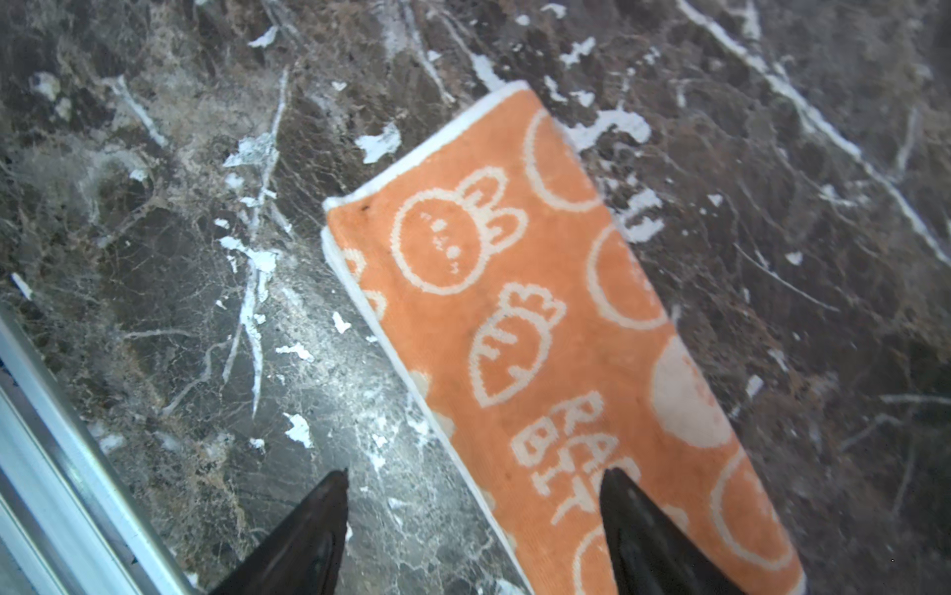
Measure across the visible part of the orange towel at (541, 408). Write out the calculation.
Actual size: about 11.8 cm
Endpoints: (457, 461), (673, 326)
Apparent size = sqrt((673 - 457)^2 + (461 - 326)^2) = 255 px
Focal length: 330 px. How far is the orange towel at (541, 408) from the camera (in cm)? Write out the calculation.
Distance from the camera = focal length * actual size / apparent size = 330 * 11.8 / 255 = 15.3 cm
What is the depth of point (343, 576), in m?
0.173
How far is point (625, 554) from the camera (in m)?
0.079
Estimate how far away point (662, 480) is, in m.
0.159
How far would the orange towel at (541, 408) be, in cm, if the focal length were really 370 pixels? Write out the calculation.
Distance from the camera = focal length * actual size / apparent size = 370 * 11.8 / 255 = 17.1 cm
